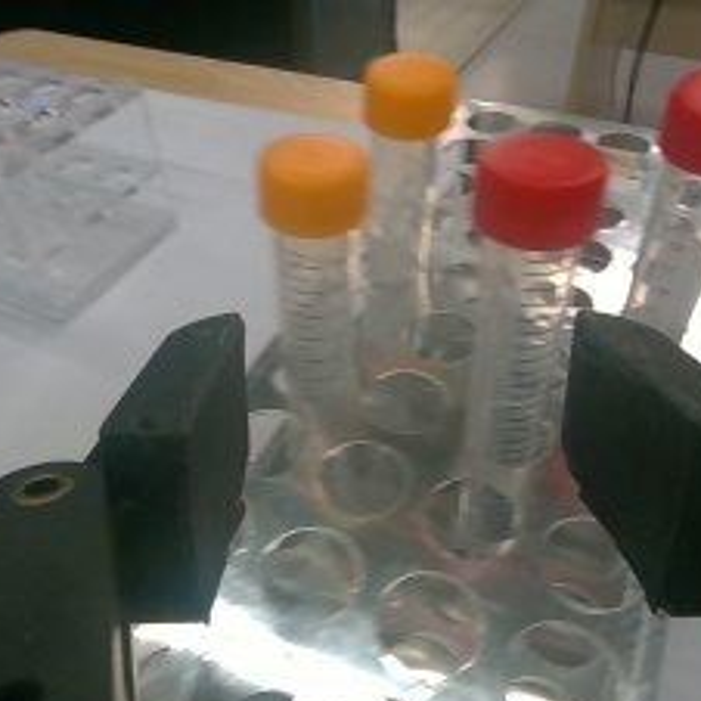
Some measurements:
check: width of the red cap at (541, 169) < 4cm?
Yep.
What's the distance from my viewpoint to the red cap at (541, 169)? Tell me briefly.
The red cap at (541, 169) is at a depth of 10.3cm.
